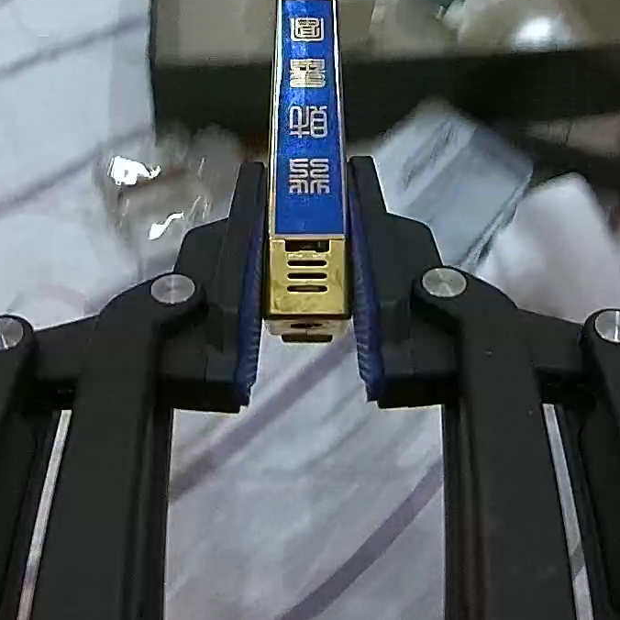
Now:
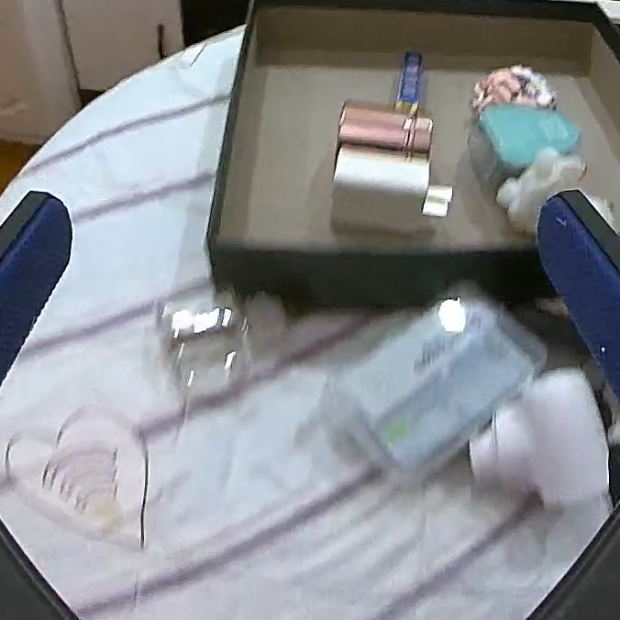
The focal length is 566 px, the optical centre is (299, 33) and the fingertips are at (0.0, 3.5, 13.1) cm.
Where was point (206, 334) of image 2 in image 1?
[154, 182]
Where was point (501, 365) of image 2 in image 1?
[487, 186]
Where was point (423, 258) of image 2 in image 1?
[379, 68]
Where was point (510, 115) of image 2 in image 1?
out of view
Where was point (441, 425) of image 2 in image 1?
[446, 244]
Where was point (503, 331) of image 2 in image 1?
[481, 148]
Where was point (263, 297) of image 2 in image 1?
[215, 130]
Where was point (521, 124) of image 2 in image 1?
out of view
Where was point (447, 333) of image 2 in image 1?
[424, 151]
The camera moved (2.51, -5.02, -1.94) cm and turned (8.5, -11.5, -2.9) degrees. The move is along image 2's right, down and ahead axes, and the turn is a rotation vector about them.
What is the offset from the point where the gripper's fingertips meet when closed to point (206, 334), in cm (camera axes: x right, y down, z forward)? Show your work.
Same point in image 1: (154, 182)
Lens distortion: too large to triangulate
Estimated depth ~ 24.1 cm
Right of the camera ~ -4.4 cm
Down from the camera ~ 14.4 cm
Offset = (right, down, depth) - fingertips = (-4.4, 14.4, 24.1) - (0.0, 3.5, 13.1) = (-4.4, 10.9, 11.0) cm
Between the fingers? no
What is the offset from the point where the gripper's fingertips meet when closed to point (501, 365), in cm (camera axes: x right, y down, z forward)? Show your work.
Same point in image 1: (487, 186)
Lens distortion: too large to triangulate
Estimated depth ~ 20.2 cm
Right of the camera ~ 8.7 cm
Down from the camera ~ 14.3 cm
Offset = (right, down, depth) - fingertips = (8.7, 14.3, 20.2) - (0.0, 3.5, 13.1) = (8.7, 10.8, 7.1) cm
Between the fingers? no
